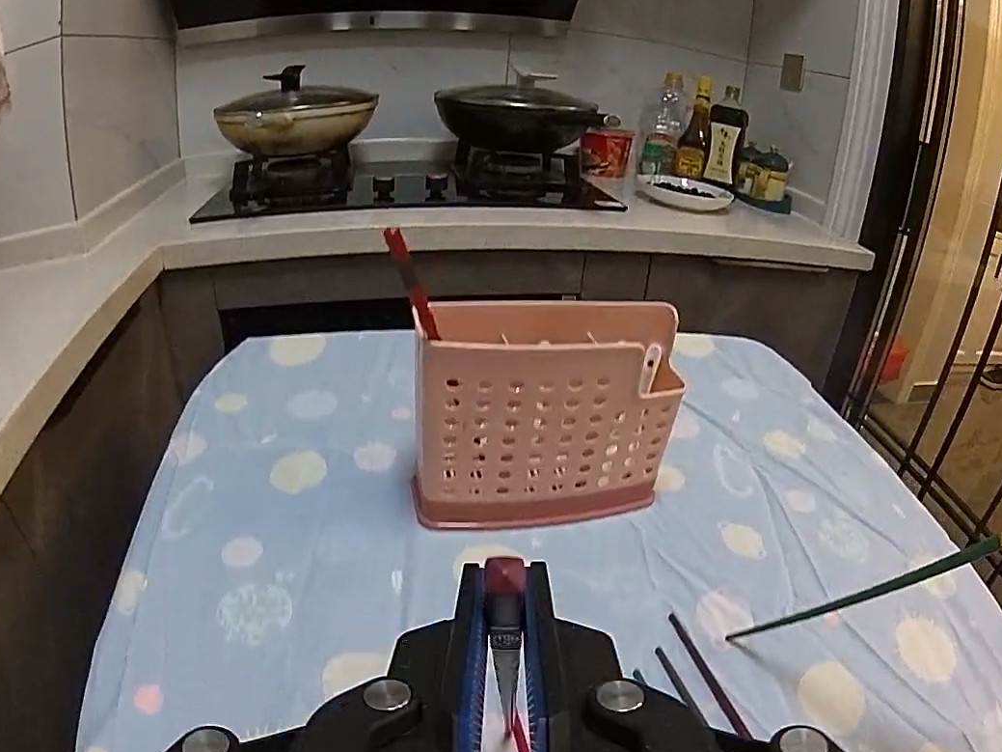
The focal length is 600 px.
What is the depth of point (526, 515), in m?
0.43
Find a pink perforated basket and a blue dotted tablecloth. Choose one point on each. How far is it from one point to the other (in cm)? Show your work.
Pink perforated basket: at (547, 417), depth ~ 37.9 cm
Blue dotted tablecloth: at (311, 571), depth ~ 37.1 cm
Gap in the image plane ~ 18.6 cm
Depth gap = 37.9 - 37.1 = 0.8 cm
Distance = sqrt(gap in the image plane**2 + depth gap**2) = sqrt(18.6**2 + 0.8**2) = 18.6 cm
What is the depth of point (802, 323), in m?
1.11
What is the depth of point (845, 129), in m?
1.01
